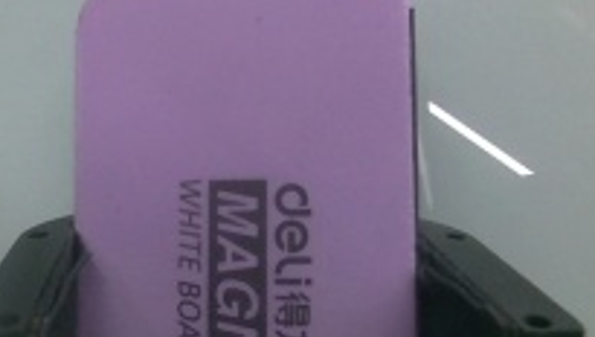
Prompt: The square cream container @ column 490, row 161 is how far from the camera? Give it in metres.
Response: This image doesn't seem to have a square cream container in it.

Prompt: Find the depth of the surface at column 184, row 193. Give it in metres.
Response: 0.086 m

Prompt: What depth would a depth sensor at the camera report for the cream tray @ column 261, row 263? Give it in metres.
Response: There isn't a cream tray in this view.

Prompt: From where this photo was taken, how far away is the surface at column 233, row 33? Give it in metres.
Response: 0.088 m

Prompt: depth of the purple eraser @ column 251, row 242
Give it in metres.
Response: 0.085 m

